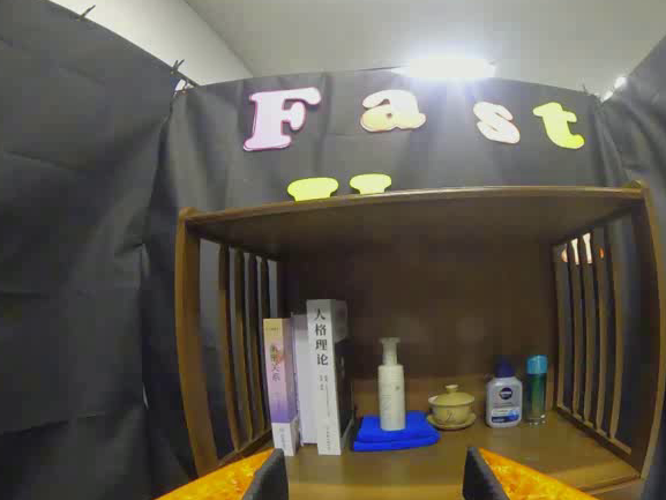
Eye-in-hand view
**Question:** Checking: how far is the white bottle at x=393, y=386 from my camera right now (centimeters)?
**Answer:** Depth: 57 cm.

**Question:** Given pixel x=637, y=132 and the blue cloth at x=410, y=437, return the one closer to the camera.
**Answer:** Closer: the blue cloth at x=410, y=437

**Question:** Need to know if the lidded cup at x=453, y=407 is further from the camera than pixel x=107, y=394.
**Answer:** No

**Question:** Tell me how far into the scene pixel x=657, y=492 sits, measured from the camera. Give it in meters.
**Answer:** It's 0.57 m away.

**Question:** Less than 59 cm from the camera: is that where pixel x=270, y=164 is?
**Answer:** No

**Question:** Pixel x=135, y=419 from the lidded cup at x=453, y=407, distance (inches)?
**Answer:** Estimated: 31 in.

